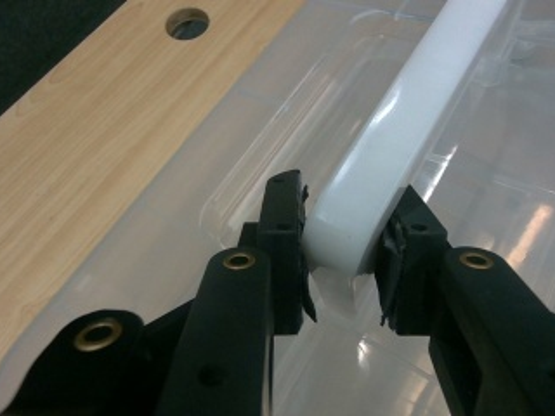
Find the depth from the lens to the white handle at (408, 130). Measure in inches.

3.9

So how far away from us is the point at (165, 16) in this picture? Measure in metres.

0.438

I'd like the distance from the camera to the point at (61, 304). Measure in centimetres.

32.4

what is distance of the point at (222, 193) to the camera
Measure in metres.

0.349

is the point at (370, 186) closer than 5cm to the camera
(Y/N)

N

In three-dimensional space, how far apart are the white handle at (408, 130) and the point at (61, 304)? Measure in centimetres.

32.6

